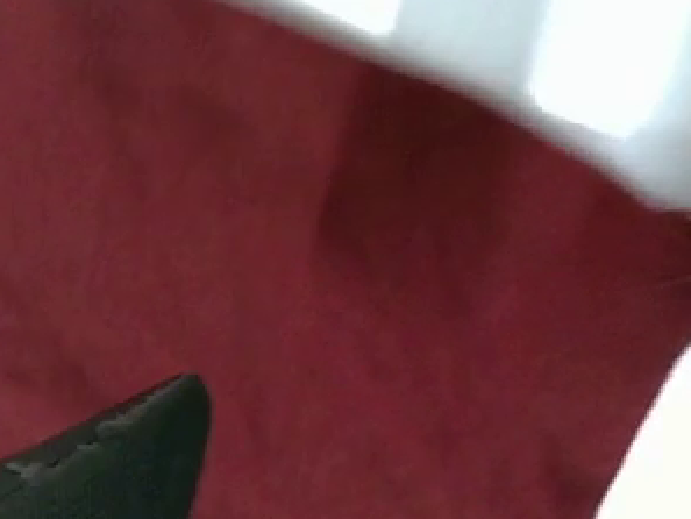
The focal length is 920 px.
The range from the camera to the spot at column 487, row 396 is 175 mm.
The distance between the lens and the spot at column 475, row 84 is 150 mm.
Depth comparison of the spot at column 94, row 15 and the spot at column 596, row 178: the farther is the spot at column 94, row 15.
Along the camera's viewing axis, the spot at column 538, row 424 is 172 mm out.
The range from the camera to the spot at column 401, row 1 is 151 mm.
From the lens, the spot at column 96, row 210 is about 204 mm away.
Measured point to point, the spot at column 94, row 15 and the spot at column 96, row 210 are 42 mm apart.
